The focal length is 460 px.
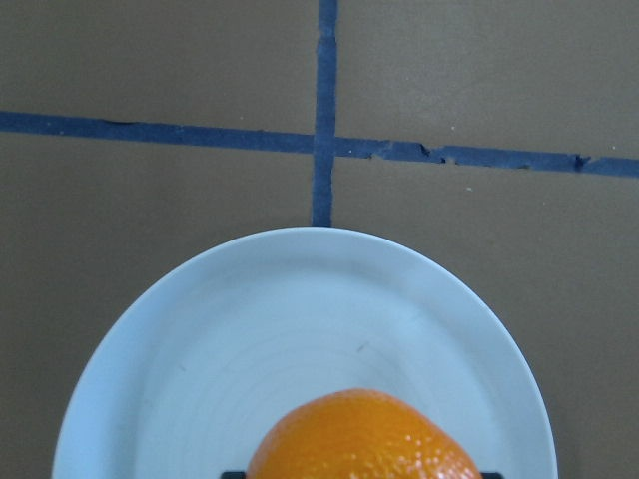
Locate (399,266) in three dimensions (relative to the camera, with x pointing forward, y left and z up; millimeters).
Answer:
(198, -34, -12)

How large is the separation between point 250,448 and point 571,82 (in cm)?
23.5

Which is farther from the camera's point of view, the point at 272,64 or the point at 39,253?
the point at 272,64

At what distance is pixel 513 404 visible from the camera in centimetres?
19.1

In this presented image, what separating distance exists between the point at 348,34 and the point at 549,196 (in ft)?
0.420

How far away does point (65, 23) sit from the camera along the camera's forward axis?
22.5cm

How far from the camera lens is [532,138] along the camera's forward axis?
230 mm

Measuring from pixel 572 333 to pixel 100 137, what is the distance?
0.237 metres

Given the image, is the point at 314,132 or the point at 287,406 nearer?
the point at 287,406

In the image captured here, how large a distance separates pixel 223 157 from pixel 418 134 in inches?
3.74

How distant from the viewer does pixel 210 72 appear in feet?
0.738

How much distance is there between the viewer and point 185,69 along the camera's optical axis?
22.4 cm

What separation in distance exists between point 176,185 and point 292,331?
8.6 centimetres

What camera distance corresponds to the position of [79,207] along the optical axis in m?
0.209

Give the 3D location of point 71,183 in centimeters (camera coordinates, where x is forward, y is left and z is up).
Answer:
(21.0, 11.4, 2.5)

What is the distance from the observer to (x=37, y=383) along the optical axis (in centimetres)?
19.6

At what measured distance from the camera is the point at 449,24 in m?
0.239

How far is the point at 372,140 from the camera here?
224mm

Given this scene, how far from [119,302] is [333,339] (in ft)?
0.315

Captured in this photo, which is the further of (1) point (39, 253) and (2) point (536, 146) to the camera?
(2) point (536, 146)

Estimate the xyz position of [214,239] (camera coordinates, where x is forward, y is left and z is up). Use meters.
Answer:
(0.211, 0.049, -0.001)
